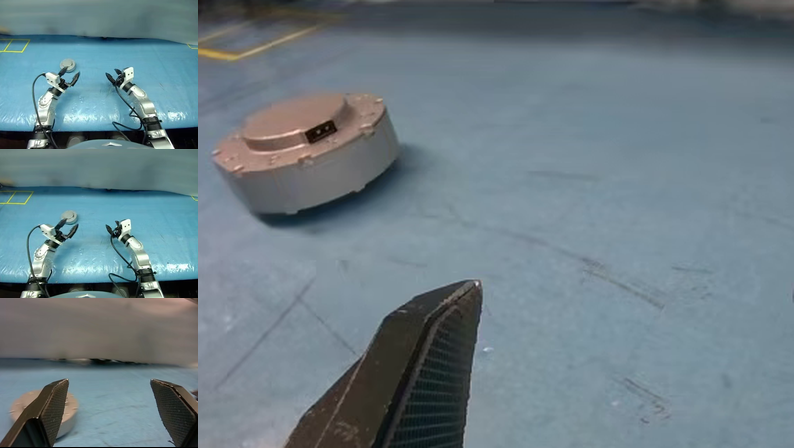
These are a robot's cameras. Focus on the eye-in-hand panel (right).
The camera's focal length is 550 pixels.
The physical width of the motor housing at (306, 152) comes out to 8.9 centimetres.
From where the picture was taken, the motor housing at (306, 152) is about 27.5 centimetres away.
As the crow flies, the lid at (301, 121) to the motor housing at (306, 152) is 2.2 centimetres.
